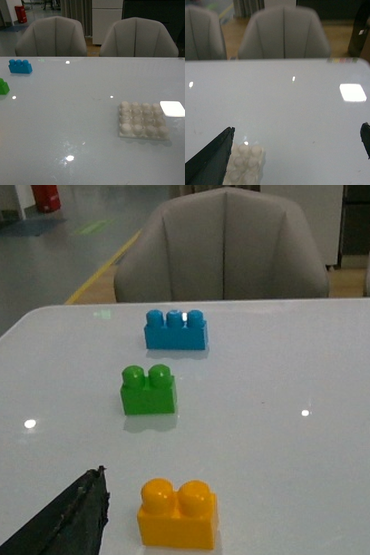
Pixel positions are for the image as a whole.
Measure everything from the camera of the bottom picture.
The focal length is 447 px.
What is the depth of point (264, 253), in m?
1.012
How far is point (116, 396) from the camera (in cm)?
60.1
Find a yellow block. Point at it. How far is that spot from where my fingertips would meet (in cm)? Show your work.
Where the fingertips would meet: at (274, 462), depth ~ 10.2 cm
Yellow block: at (177, 514), depth ~ 36.9 cm
Forward = object depth - fingertip depth = 36.9 - 10.2 = 26.7 cm
Right of the fingertips ~ -5.6 cm
Down from the fingertips ~ 9.9 cm
Total distance = sqrt(forward**2 + right**2 + down**2) = sqrt(26.7**2 + (-5.6)**2 + 9.9**2) = 29.0 cm
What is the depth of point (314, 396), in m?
0.589
